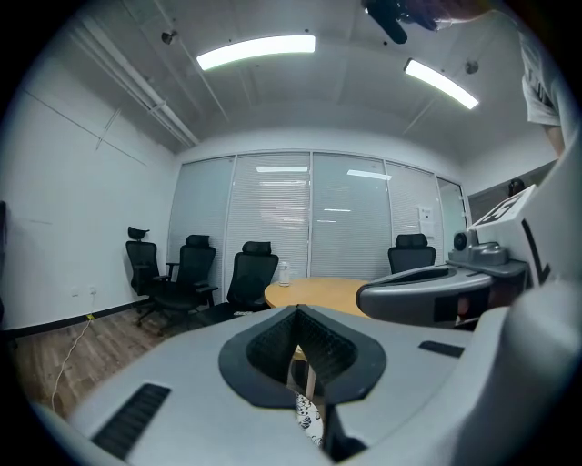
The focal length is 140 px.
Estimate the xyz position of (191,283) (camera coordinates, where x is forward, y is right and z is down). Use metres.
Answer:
(1.389, -1.236, 0.594)

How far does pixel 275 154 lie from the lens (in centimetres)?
173.3

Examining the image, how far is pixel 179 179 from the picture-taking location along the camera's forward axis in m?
1.81

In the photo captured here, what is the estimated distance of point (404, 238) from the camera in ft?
4.17

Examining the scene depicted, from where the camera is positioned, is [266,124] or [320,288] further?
[266,124]

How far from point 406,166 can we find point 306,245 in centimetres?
194.3

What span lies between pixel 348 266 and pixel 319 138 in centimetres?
178.8

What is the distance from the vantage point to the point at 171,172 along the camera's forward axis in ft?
5.82

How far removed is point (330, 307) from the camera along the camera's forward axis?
25.17 inches

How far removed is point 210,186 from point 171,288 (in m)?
1.48

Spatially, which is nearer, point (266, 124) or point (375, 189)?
point (375, 189)

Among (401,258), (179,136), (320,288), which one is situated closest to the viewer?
(320,288)

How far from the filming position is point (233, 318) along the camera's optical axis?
3.166ft

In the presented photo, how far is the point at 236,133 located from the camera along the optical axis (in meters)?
1.82

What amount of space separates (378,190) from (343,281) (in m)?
1.28

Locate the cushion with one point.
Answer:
[309, 422]

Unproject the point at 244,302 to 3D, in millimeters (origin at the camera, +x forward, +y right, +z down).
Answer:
(1279, -505, 699)

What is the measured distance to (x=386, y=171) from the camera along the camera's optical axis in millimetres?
1616
